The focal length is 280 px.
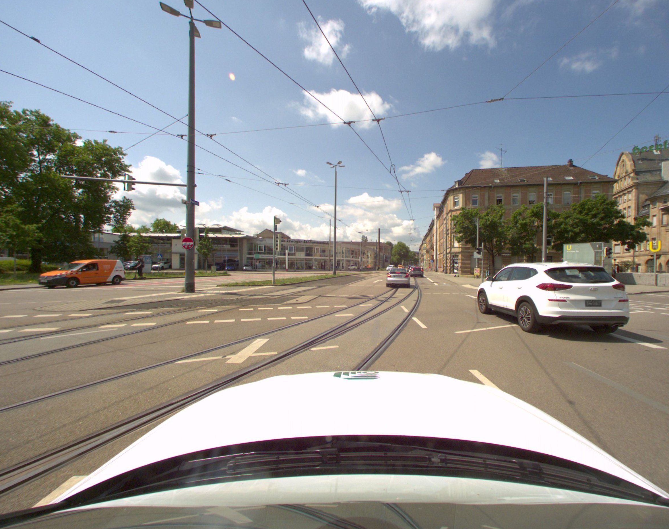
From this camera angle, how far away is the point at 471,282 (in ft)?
80.2

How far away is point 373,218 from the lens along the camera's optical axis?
82.2ft

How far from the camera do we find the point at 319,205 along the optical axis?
65.5 feet

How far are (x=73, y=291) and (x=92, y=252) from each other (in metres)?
27.3

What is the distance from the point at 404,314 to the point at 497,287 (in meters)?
2.83

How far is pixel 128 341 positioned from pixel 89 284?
59.7 ft

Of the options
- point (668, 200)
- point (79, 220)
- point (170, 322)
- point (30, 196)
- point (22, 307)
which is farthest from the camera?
point (668, 200)

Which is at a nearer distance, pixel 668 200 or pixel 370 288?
pixel 370 288

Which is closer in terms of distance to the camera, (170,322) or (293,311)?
(170,322)

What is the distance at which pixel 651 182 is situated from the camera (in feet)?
167

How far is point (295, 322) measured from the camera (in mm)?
7394

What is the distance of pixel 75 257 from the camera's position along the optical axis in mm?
37729

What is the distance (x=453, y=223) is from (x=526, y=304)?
154 feet

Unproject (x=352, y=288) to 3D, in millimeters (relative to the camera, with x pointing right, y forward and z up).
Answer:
(1172, 17445, -1487)

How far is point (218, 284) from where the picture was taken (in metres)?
19.8

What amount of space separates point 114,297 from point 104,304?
8.39ft

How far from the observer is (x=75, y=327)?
7041 millimetres

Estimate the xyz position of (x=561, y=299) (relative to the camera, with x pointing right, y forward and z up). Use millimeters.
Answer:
(4555, 5270, -684)

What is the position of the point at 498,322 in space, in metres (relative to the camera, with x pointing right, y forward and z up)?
(4.27, 6.95, -1.50)

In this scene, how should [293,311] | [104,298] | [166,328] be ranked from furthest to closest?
1. [104,298]
2. [293,311]
3. [166,328]

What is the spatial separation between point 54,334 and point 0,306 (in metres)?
6.90

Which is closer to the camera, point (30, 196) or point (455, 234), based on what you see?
point (30, 196)

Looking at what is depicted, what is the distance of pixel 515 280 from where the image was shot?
6.91 meters
